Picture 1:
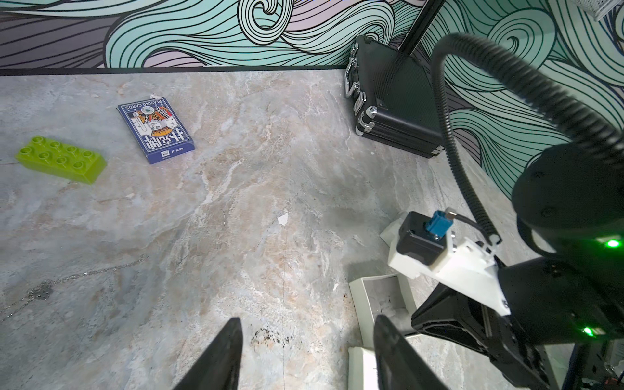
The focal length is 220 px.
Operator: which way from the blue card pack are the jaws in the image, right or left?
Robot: right
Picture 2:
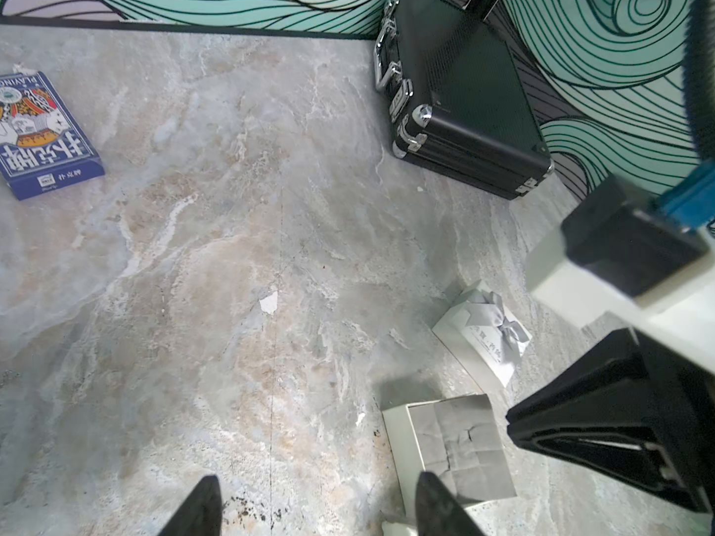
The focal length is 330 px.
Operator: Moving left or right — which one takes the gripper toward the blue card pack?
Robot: left
